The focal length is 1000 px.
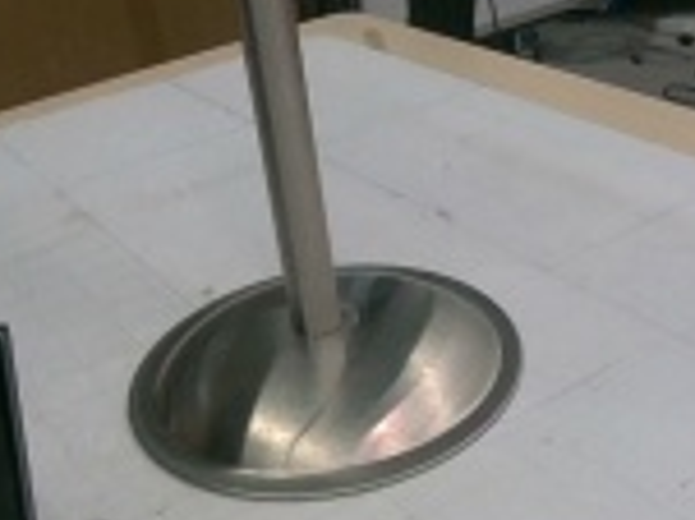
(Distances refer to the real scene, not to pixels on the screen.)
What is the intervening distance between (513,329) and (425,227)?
0.104 metres

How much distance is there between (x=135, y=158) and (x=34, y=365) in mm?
217

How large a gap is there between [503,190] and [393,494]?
22.5cm

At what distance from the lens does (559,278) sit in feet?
1.366

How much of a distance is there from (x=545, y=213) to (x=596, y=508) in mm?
201

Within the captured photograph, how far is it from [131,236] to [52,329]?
0.084m

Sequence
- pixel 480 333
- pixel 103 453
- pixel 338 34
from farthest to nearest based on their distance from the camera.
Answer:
pixel 338 34
pixel 480 333
pixel 103 453

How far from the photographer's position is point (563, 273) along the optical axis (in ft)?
1.372

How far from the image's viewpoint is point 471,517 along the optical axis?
29.7 centimetres

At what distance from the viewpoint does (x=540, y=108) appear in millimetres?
589

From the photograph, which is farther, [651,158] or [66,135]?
[66,135]

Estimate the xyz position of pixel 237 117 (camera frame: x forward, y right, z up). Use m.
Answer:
(0.645, -0.069, 0.090)

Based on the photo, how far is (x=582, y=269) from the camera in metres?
0.419

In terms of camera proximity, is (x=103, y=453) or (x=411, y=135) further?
(x=411, y=135)

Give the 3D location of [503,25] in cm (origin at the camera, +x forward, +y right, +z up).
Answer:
(267.6, 41.8, 62.0)

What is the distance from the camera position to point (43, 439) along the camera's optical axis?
36.5 cm

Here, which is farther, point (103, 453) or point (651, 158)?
point (651, 158)

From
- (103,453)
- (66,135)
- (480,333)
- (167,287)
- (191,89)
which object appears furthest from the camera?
(191,89)

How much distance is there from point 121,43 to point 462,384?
1.753 m

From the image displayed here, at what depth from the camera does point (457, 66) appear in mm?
700

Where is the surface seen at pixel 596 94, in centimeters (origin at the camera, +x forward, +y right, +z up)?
(62.1, 15.5, 10.2)

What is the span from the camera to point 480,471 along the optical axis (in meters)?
0.316

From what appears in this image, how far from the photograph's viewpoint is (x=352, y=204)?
1.667 feet
